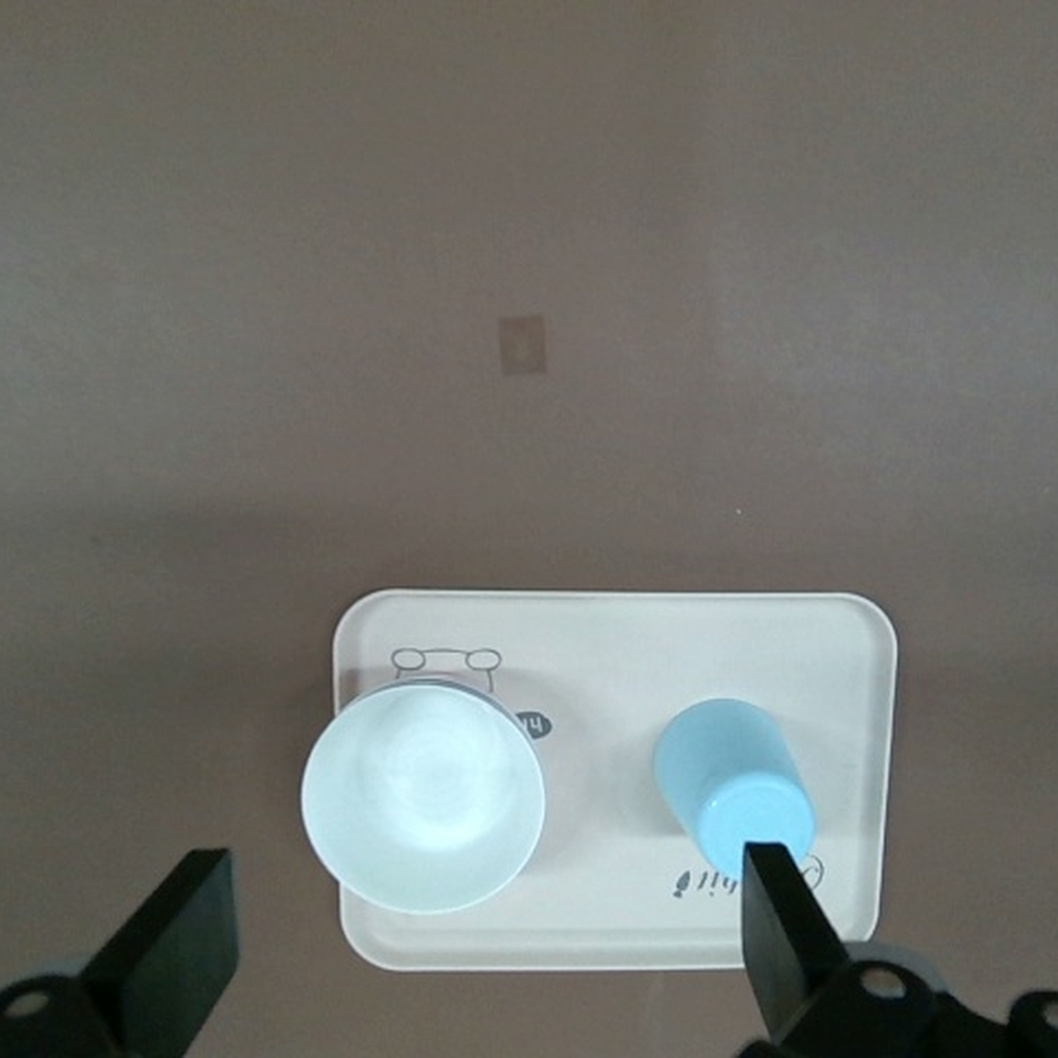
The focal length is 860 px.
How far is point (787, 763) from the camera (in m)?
0.415
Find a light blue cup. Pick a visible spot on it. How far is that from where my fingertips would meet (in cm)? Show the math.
Where the fingertips would meet: pixel (493, 861), depth ≈ 16.4 cm
Light blue cup: pixel (724, 765), depth ≈ 40.8 cm
Ahead = object depth - fingertip depth = 40.8 - 16.4 = 24.4 cm
Right of the fingertips ≈ 9.5 cm
Down from the fingertips ≈ 4.7 cm
Straight-line distance = sqrt(ahead^2 + right^2 + down^2) = sqrt(24.4^2 + 9.5^2 + 4.7^2) = 26.6 cm
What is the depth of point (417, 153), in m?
0.431
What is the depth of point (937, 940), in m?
0.500
